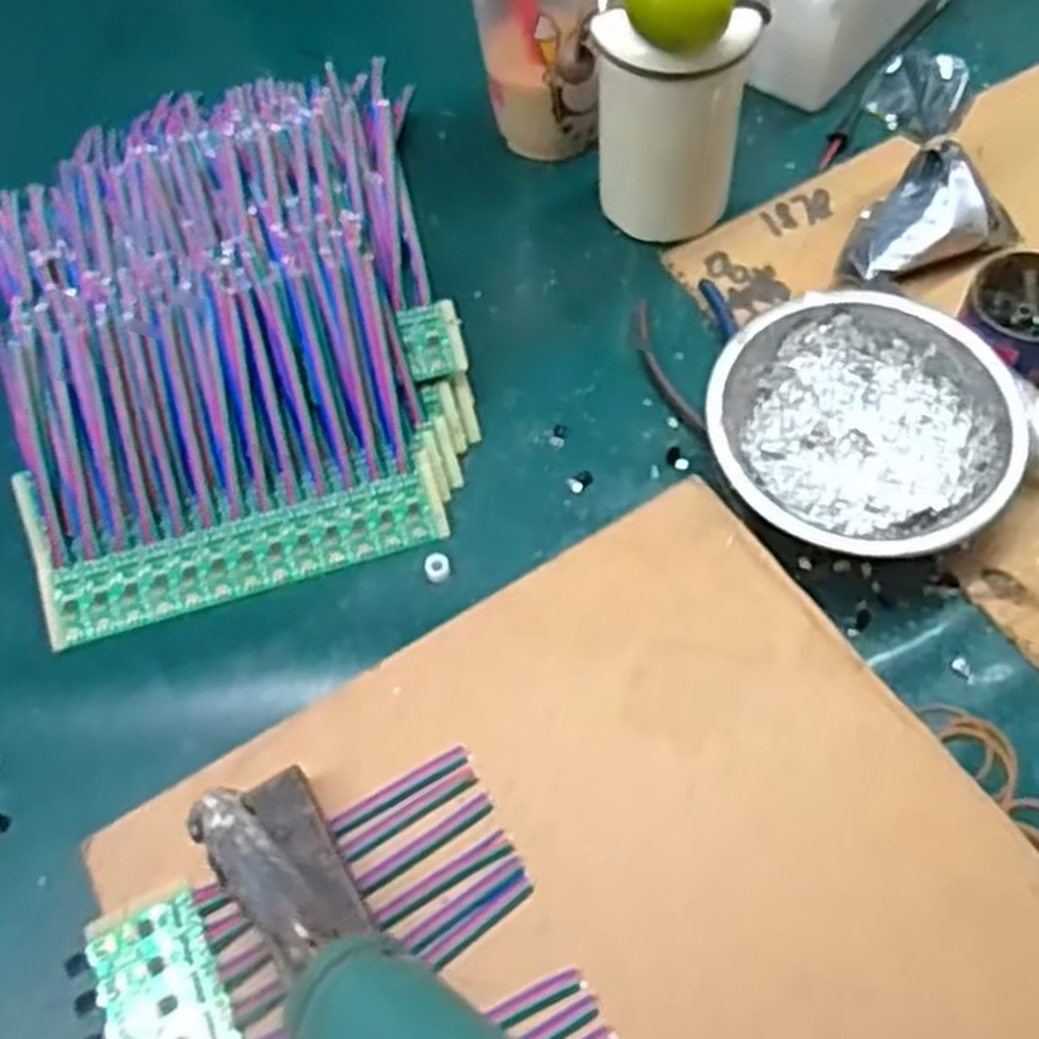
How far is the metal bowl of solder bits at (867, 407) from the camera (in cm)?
44.7
